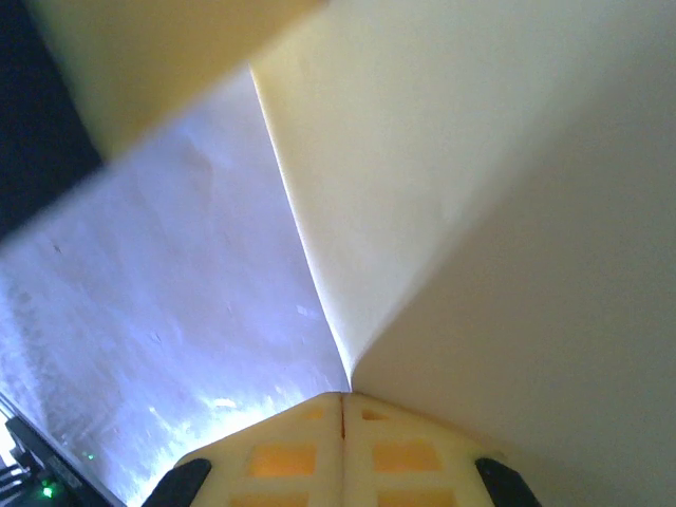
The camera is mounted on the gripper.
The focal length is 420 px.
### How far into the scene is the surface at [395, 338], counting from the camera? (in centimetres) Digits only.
7.8

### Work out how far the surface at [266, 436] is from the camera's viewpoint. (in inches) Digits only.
2.8

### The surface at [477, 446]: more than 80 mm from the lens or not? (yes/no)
No

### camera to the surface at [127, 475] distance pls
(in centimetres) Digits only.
23.3

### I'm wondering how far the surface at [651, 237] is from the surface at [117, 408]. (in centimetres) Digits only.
21.4

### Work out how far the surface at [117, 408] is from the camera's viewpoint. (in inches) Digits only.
7.6

